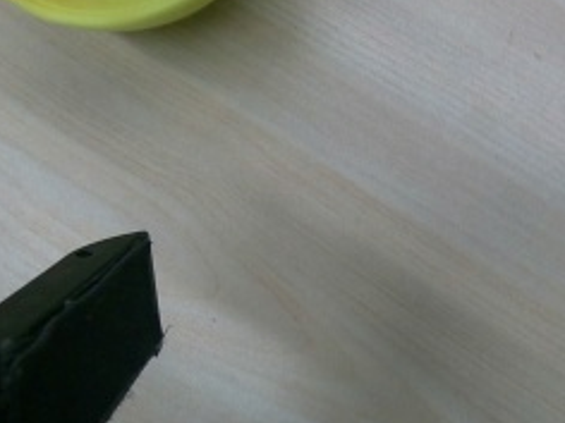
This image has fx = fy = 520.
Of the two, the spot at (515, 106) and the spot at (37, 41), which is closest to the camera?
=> spot at (515, 106)
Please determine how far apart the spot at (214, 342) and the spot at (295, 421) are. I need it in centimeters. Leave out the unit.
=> 3.2
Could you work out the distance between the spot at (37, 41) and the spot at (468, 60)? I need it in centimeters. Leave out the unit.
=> 12.9
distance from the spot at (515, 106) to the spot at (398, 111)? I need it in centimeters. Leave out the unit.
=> 3.5
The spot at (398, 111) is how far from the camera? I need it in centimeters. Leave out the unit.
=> 15.1
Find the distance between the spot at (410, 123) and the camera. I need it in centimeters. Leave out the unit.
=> 15.0
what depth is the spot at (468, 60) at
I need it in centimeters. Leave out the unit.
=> 14.9
